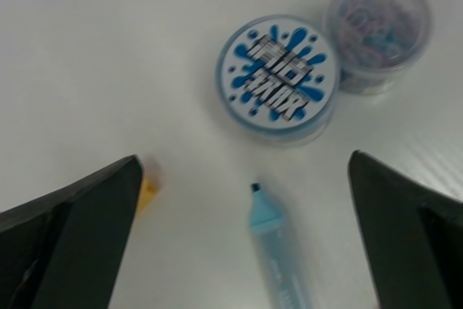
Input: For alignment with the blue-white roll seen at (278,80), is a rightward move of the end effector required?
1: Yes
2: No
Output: 1
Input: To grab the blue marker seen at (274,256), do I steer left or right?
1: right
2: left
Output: 1
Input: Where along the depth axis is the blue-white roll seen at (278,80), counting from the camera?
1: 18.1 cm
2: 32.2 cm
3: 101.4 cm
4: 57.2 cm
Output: 1
